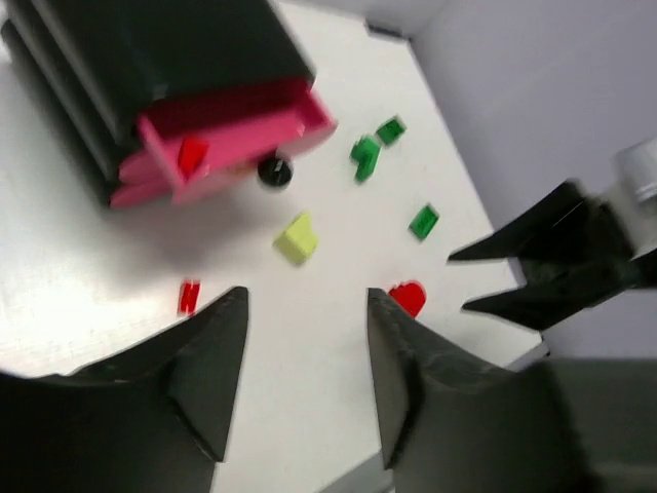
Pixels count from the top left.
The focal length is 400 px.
Q: depth from camera for the spot at (391,237)
Report lengths in cm.
A: 61.6
Q: depth from camera for the spot at (193,38)
Report lengths in cm.
A: 30.3
Q: depth from camera for the spot at (114,111)
Report lengths in cm.
A: 27.4
Q: depth from camera for the spot at (315,338)
Report lengths in cm.
A: 48.5
Q: depth from camera for the spot at (339,91)
Report lengths in cm.
A: 66.8
Q: depth from camera for the spot at (629,160)
Report lengths in cm.
A: 28.1
